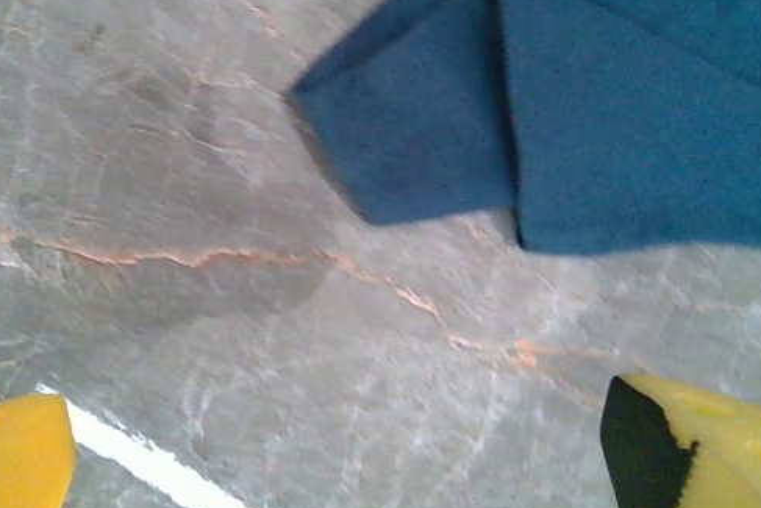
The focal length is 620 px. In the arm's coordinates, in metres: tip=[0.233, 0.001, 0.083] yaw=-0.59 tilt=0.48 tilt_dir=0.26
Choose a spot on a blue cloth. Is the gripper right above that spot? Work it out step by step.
Blue cloth: at (613, 77)
Where the gripper would land: (245, 285)
Gap right in the picture: about 0.112 m
Gap up in the picture: about 0.056 m
Picture right, in the arm's axes = (cos(yaw), sin(yaw)) = (cos(-0.59), sin(-0.59)) = (0.831, -0.556)
Picture up, in the arm's axes = (-sin(yaw), cos(yaw)) = (0.556, 0.831)
Move = gap right * picture right + gap up * picture up = 0.112 * (0.831, -0.556) + 0.056 * (0.556, 0.831) = (0.124, -0.016) m
New position = tip + move = (0.233, 0.001) + (0.124, -0.016) = (0.357, -0.015) m
Distance to move = sqrt(0.124^2 + (-0.016)^2) = 0.125 m
Lined up (within 0.02 m)? 0.125 >= 0.02, so no
